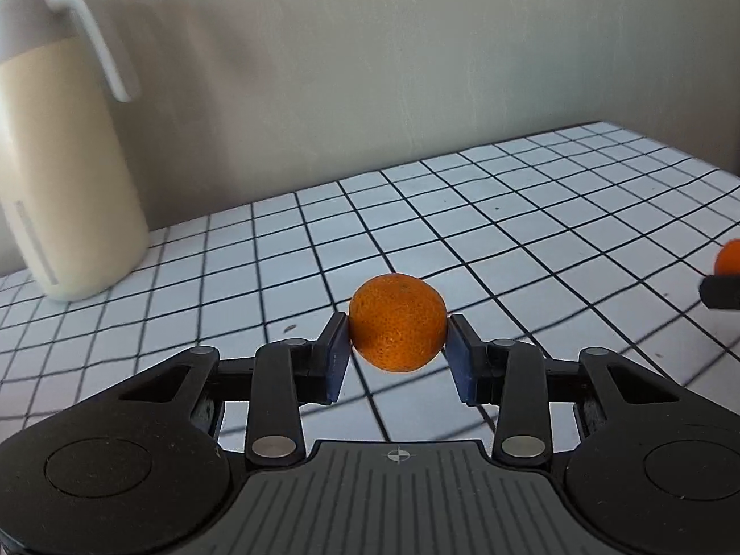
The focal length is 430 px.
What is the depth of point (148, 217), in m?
0.425
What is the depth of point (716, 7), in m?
0.580
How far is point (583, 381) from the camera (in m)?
0.085
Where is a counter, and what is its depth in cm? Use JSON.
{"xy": [542, 216], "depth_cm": 34.7}
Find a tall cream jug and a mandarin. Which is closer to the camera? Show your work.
Tall cream jug: at (53, 148), depth ~ 25.1 cm
Mandarin: at (398, 322), depth ~ 14.1 cm
Comparison: 14.1 < 25.1
Closer to the camera: mandarin
